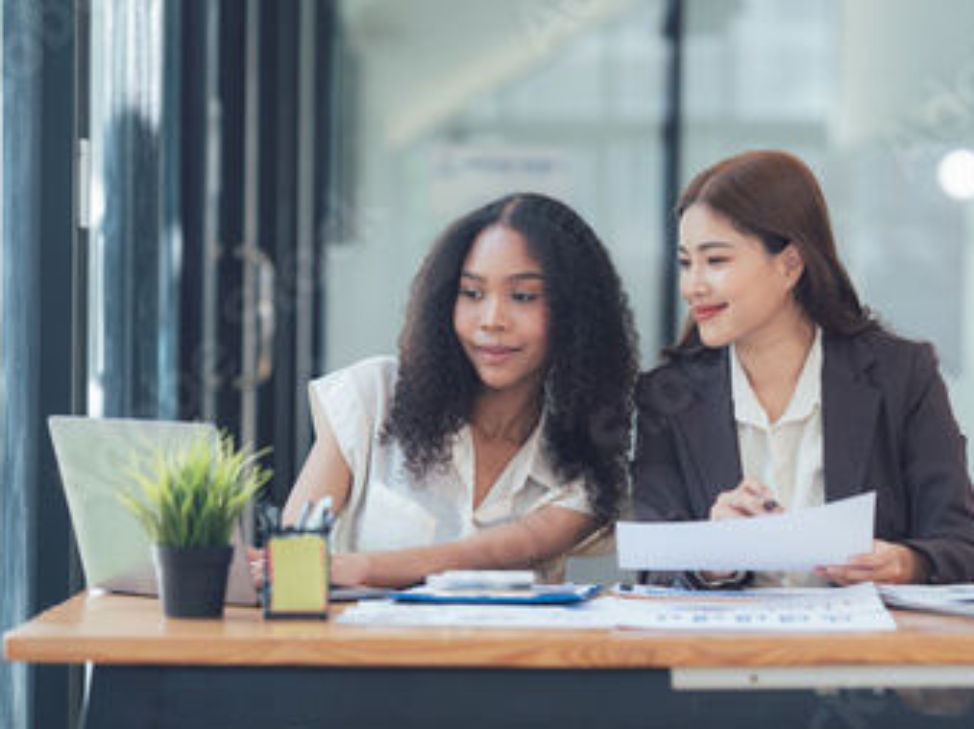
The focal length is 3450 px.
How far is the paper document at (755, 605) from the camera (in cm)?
387.2
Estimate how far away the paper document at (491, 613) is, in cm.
382.6
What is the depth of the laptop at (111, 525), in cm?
393.4
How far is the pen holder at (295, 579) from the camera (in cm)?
381.2
